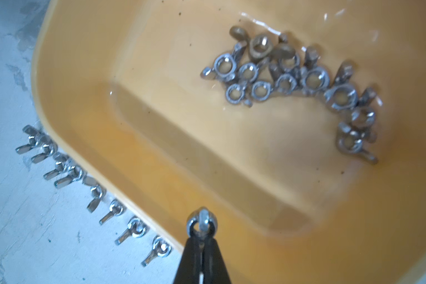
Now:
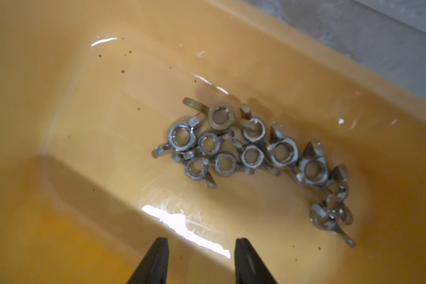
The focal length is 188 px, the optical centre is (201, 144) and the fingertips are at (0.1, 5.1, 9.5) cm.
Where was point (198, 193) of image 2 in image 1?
[235, 117]
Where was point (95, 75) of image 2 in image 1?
[157, 17]
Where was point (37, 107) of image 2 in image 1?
[114, 40]
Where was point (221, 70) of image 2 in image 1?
[263, 6]
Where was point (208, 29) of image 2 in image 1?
out of view
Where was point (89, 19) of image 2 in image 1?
out of view
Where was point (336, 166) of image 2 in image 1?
[365, 91]
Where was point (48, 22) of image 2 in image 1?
out of view
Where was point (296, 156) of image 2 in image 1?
[327, 83]
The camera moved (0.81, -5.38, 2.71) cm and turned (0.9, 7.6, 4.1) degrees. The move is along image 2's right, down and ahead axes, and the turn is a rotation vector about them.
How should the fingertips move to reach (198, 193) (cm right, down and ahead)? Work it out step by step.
Same point in image 1: (235, 117)
Lens distortion: small, but non-square pixels can throw off triangulation
Depth ≈ 13.8 cm
Right of the camera ≈ -0.2 cm
Down from the camera ≈ 3.4 cm
From the fingertips = (right, down, depth) - fingertips = (-0.2, 3.4, 13.8) - (0.1, 5.1, 9.5) = (-0.3, -1.7, 4.3) cm
If I closed now, would that point be between the fingertips? no
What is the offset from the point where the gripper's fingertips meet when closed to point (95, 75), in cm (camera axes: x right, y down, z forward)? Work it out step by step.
Same point in image 1: (157, 17)
Lens distortion: small, but non-square pixels can throw off triangulation
Depth ≈ 14.0 cm
Right of the camera ≈ -7.9 cm
Down from the camera ≈ -4.8 cm
From the fingertips = (right, down, depth) - fingertips = (-7.9, -4.8, 14.0) - (0.1, 5.1, 9.5) = (-8.0, -9.9, 4.5) cm
If I closed now, would that point be between the fingertips? no
